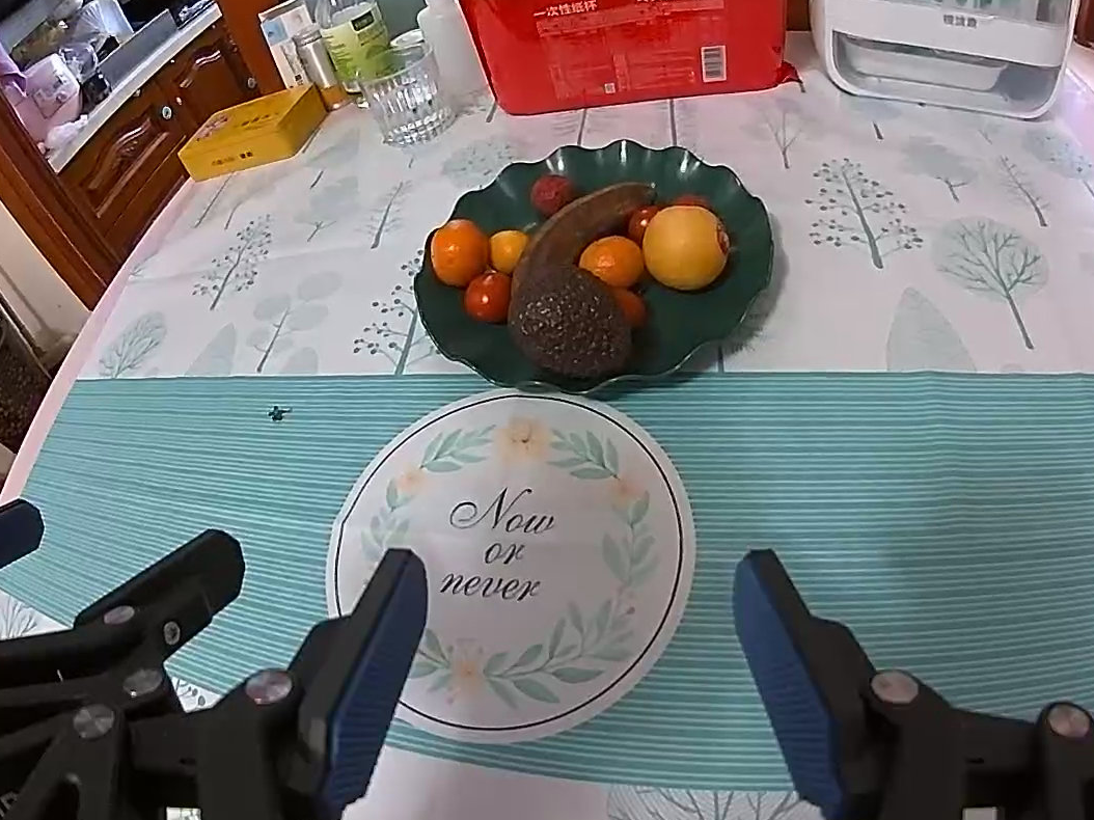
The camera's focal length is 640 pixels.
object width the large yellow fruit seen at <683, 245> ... 5.2 centimeters
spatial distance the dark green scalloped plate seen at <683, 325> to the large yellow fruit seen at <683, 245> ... 4.9 centimeters
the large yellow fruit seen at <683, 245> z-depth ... 37.0 centimeters
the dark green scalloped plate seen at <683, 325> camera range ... 38.3 centimeters
